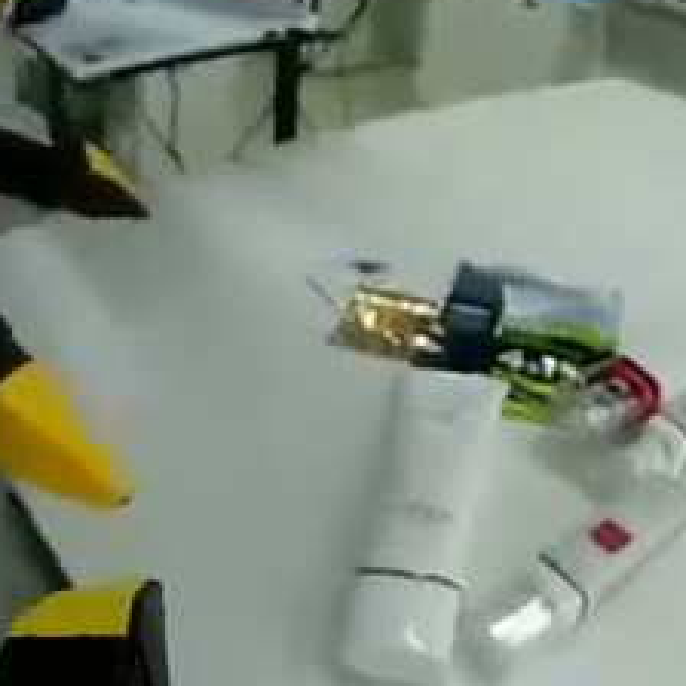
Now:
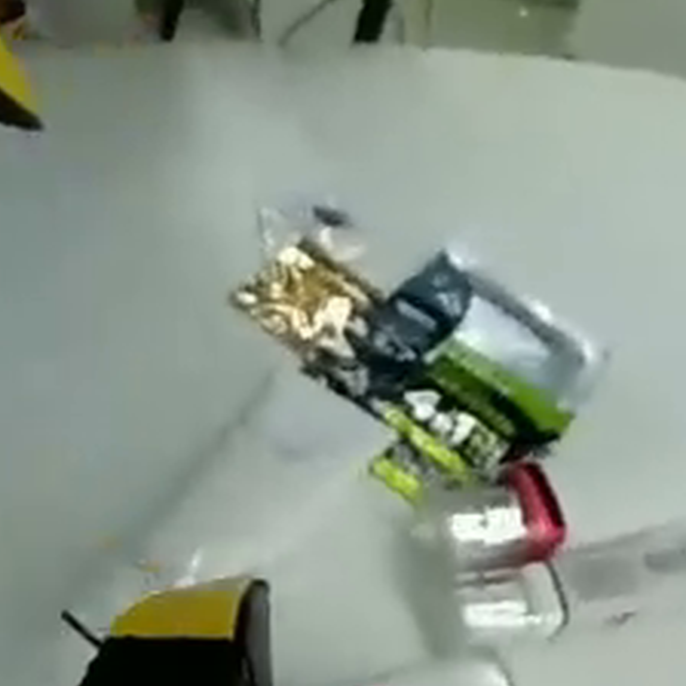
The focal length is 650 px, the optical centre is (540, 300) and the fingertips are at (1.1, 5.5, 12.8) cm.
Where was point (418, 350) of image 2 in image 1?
[486, 330]
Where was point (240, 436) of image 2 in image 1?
[404, 417]
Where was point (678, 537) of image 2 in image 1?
out of view
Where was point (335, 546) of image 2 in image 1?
[508, 466]
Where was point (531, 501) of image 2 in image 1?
[634, 381]
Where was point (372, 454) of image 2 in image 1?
[501, 398]
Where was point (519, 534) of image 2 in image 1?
[632, 404]
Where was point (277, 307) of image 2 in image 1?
[367, 336]
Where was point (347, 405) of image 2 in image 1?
[465, 375]
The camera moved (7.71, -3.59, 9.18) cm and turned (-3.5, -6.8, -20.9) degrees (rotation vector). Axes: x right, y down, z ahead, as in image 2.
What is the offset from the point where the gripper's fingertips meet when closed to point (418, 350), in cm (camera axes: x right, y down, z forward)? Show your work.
Match in image 1: (486, 330)
Lens distortion: small
Without the rotation = (486, 330) rotated by (3.5, 6.8, 20.9) degrees = (562, 284)
Shift in x = 562 − 418 = 144 px
Pixels from centre = 562 − 540 = 22 px
Depth = (focal length × move right − pixels from centre × move ahead) ÷ shift = (650 × 7.71 − 22 × 9.18) ÷ 144 = (5011.5 − 201.96) ÷ 144 = 4809.54 ÷ 144 = 33.4 cm
Right of the camera = (x − centre x) × depth ÷ focal length = (418 − 540) × 33.4 ÷ 650 = -6.3 cm
Down from the camera = (y − centre y) × depth ÷ focal length = (350 − 300) × 33.4 ÷ 650 = 2.6 cm
Offset = (right, down, depth) − fingertips = (-6.3, 2.6, 33.4) − (1.1, 5.5, 12.8) = (-7.4, -2.9, 20.6) cm
If I closed now, would that point be between the fingertips? no
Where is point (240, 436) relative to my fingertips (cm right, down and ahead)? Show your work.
Match in image 1: (404, 417)
Lens distortion: too large to triangulate
Estimated depth ≈ 23.6 cm
Right of the camera ≈ -12.0 cm
Down from the camera ≈ 5.4 cm
Offset = (right, down, depth) − fingertips = (-12.0, 5.4, 23.6) − (1.1, 5.5, 12.8) = (-13.1, -0.1, 10.8) cm
If I closed now, would that point be between the fingertips? no
